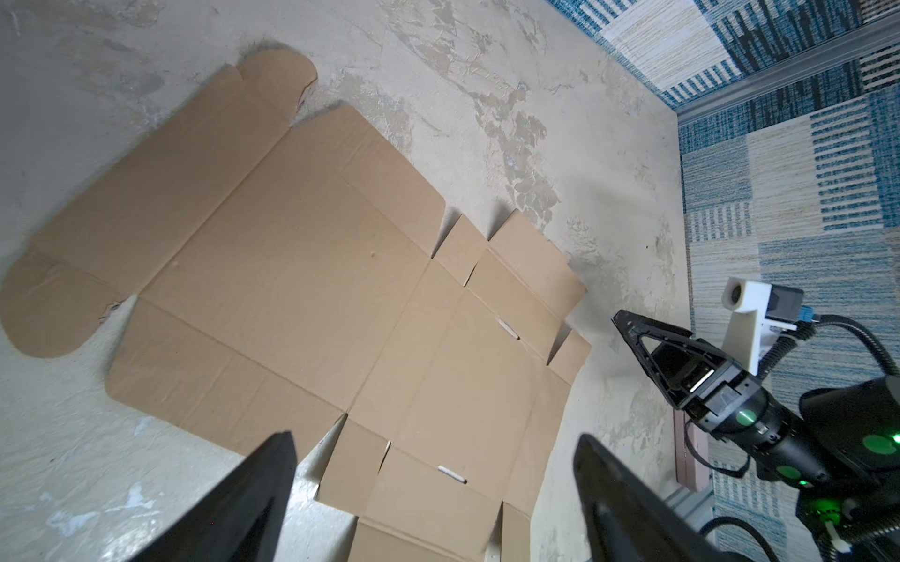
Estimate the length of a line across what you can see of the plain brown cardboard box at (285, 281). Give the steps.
Actual span ≈ 43.8 cm
Opposite edges: (110, 170), (551, 449)
Span in pixels = √((551 − 110)² + (449 − 170)²) = 522 px
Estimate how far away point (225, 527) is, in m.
0.066
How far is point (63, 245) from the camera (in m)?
0.167
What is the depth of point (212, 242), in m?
0.202
